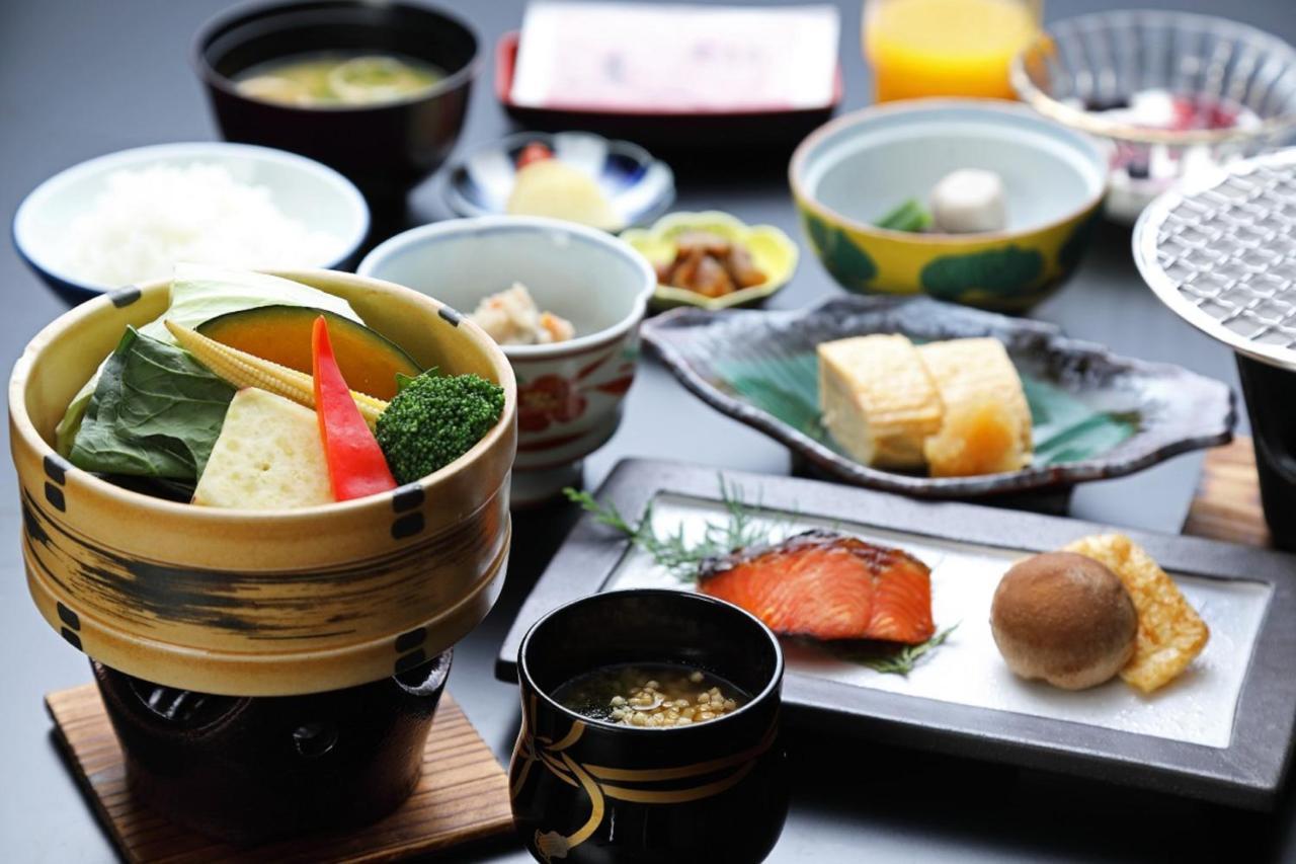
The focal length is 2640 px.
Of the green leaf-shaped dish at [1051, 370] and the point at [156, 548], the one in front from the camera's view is the point at [156, 548].
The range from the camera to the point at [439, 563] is 26 in.
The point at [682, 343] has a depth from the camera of 36 in.
